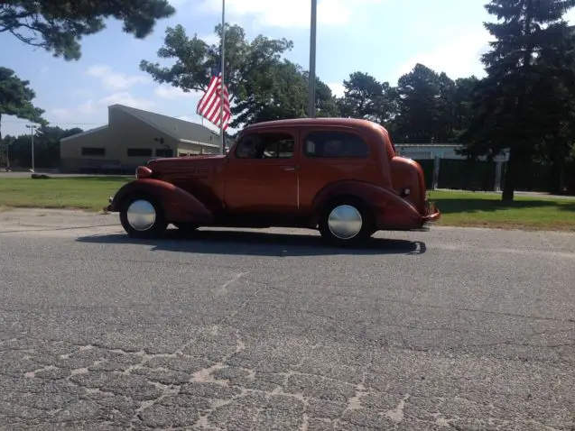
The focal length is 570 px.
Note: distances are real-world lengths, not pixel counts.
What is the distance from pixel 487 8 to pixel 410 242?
58.7 feet

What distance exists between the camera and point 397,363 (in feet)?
12.7

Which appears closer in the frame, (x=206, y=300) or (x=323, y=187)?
(x=206, y=300)

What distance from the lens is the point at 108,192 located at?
902 inches

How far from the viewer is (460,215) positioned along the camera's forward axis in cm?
1409

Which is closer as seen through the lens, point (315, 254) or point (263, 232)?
point (315, 254)

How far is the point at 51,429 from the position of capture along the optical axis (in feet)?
9.83

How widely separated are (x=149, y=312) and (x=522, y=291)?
12.2 ft

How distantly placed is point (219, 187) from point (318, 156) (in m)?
1.70

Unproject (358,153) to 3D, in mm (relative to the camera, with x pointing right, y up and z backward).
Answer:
(1082, 938, -8579)

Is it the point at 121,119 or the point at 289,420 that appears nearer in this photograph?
the point at 289,420

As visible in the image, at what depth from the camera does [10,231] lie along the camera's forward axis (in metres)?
10.3

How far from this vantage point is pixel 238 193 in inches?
356

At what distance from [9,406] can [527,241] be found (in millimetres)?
8611

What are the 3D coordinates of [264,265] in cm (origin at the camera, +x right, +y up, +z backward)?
(-29, -62, -700)

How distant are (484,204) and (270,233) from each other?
39.6 feet

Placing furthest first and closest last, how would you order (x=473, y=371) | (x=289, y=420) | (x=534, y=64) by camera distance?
(x=534, y=64) > (x=473, y=371) > (x=289, y=420)

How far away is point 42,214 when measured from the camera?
13761mm

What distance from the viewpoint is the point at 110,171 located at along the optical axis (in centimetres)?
5736

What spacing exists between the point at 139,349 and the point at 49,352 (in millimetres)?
625

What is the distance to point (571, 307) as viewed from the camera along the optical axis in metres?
5.24

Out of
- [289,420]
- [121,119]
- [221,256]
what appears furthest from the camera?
[121,119]

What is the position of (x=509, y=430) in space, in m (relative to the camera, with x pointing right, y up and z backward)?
(1.18, -1.14, -3.00)
